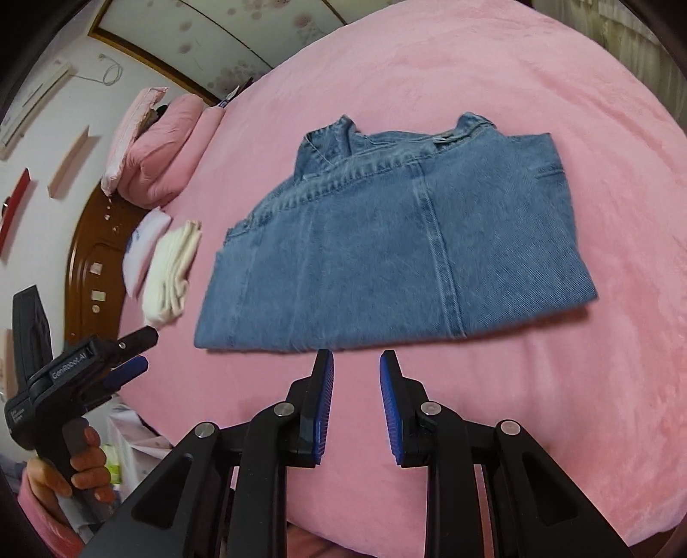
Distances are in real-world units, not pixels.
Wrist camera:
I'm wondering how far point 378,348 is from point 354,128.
39.0 cm

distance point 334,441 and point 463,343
20.2 cm

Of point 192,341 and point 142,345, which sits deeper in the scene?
point 192,341

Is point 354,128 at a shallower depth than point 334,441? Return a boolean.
false

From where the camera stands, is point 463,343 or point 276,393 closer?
point 463,343

